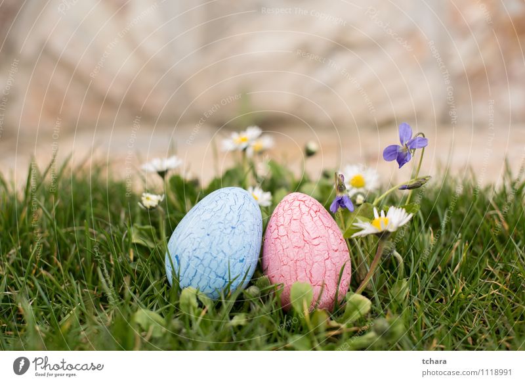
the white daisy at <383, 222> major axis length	2 cm
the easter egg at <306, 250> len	5 cm
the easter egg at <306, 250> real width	3 cm
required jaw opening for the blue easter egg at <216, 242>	3 cm
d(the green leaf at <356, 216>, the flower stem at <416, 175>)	3 cm
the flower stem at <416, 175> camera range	30 cm
